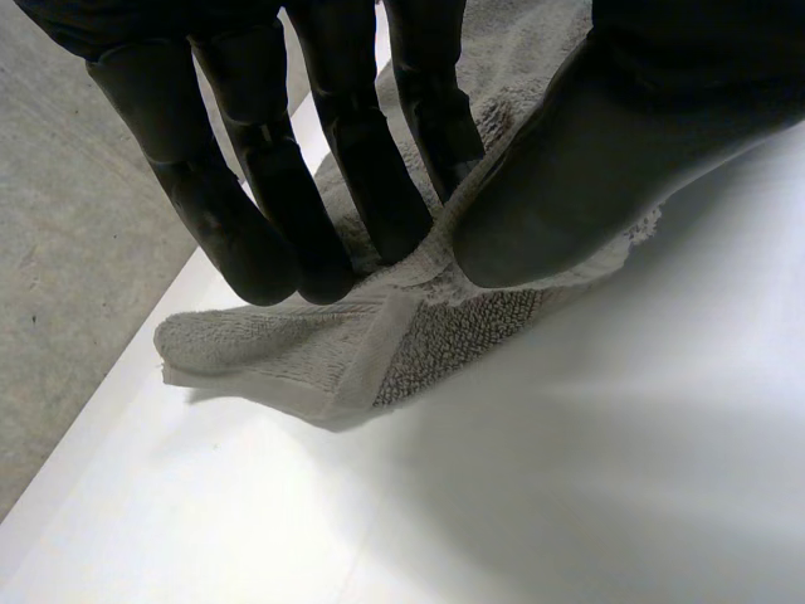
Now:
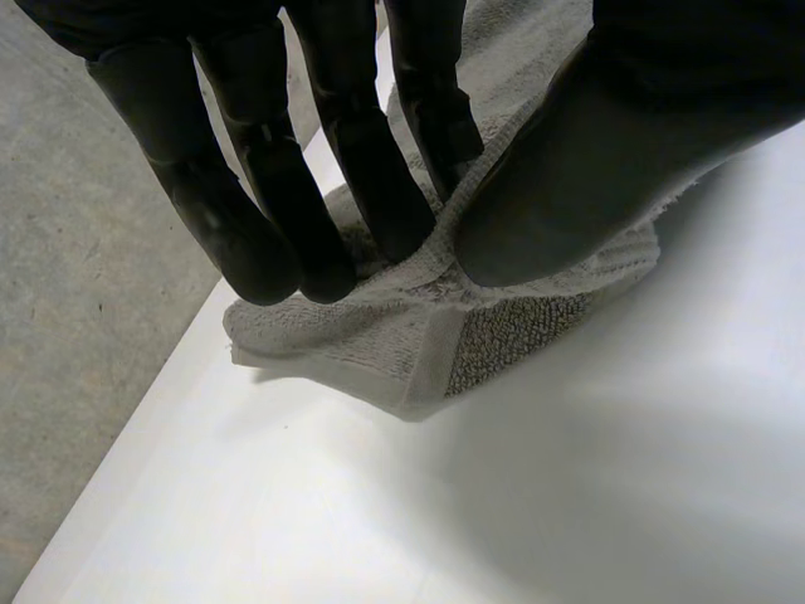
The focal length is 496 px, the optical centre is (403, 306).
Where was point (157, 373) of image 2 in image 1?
[96, 388]
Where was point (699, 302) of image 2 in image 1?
[610, 324]
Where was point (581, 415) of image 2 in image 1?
[496, 436]
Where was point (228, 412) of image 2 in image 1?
[161, 430]
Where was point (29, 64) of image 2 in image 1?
out of view
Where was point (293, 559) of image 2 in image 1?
[212, 586]
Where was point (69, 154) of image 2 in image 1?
[4, 157]
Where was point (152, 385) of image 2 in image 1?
[89, 401]
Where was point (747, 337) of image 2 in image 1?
[651, 360]
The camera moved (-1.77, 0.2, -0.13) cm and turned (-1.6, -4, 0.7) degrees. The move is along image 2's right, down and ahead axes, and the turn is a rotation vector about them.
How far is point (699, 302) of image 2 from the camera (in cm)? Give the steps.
In image 1: (610, 324)
Lens distortion: small
Corrected for the turn = (610, 324) rotated by (1.6, 4, -0.7) degrees = (652, 308)
Parallax in x = 652 - 699 = -47 px
Pixels from centre = 652 - 403 = 249 px
Depth = (focal length · move right - pixels from centre · move ahead) / parallax = (496 · (-1.77) - 249 · (-0.13)) / (-47) = (-877.92 - (-32.37)) / (-47) = -845.55 / (-47) = 18.0 cm
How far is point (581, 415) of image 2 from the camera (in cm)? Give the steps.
In image 1: (496, 436)
Lens distortion: small
Corrected for the turn = (496, 436) rotated by (1.6, 4, -0.7) degrees = (533, 422)
Parallax in x = 533 - 581 = -48 px
Pixels from centre = 533 - 403 = 130 px
Depth = (focal length · move right - pixels from centre · move ahead) / parallax = (496 · (-1.77) - 130 · (-0.13)) / (-48) = (-877.92 - (-16.9)) / (-48) = -861.02 / (-48) = 17.9 cm
